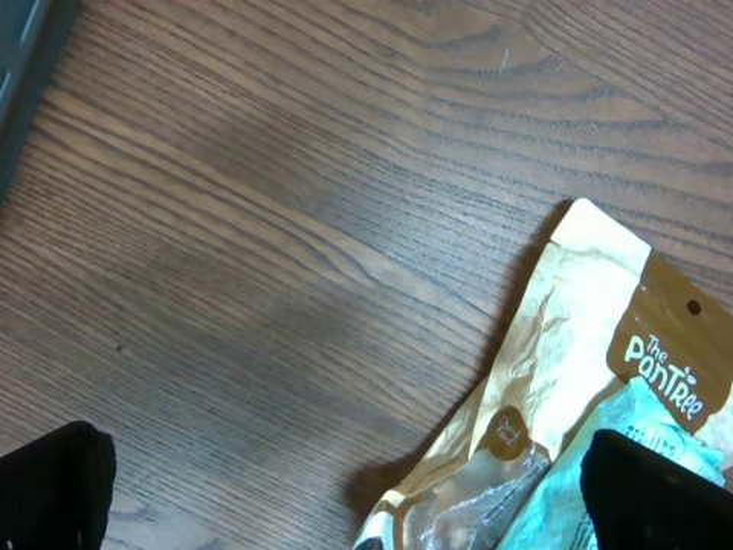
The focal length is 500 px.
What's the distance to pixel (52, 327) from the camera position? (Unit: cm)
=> 22.8 centimeters
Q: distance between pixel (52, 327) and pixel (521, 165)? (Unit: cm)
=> 23.7 centimeters
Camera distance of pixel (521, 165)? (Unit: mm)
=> 242 millimeters
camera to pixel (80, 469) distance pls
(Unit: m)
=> 0.085 meters
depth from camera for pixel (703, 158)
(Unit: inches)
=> 9.8 inches
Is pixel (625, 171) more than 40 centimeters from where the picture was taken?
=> No
